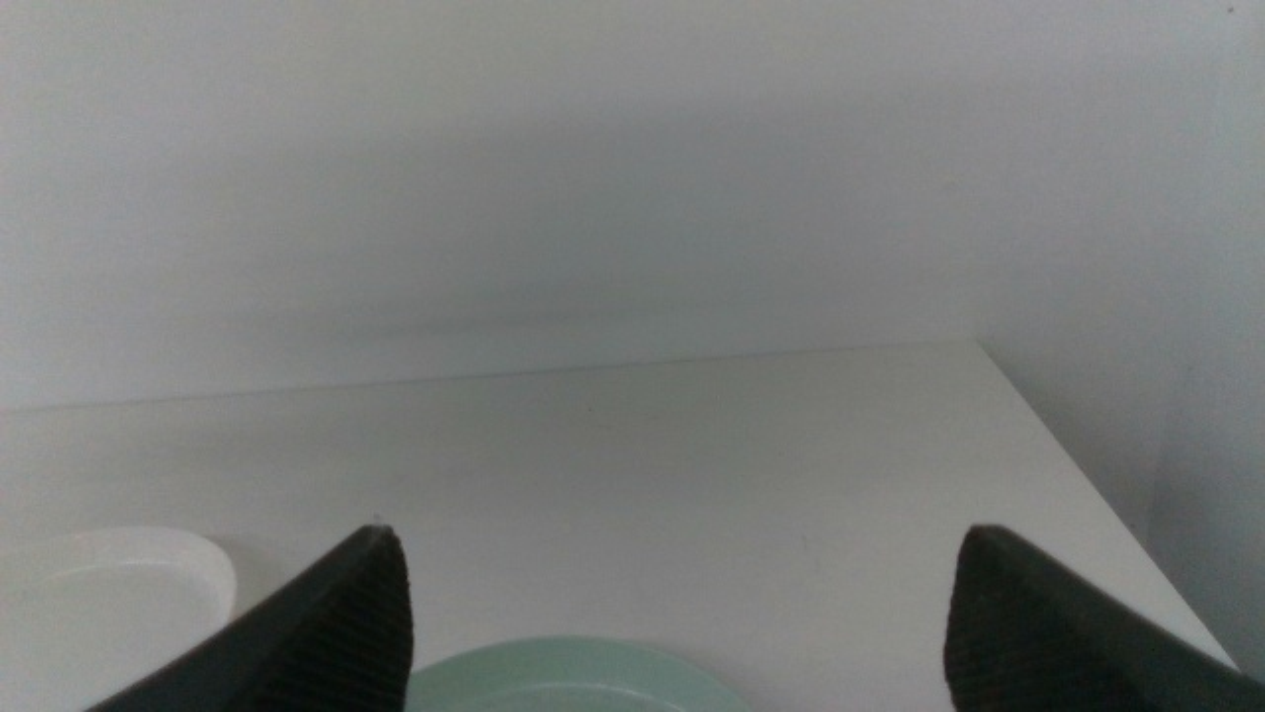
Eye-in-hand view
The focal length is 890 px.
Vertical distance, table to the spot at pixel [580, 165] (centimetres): 15.2
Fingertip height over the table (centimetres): 18.8
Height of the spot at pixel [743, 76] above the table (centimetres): 20.0
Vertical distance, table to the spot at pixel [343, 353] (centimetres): 2.7
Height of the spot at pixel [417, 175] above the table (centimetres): 15.4
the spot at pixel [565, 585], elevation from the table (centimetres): 0.0
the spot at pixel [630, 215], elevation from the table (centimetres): 11.5
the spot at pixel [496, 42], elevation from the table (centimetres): 23.5
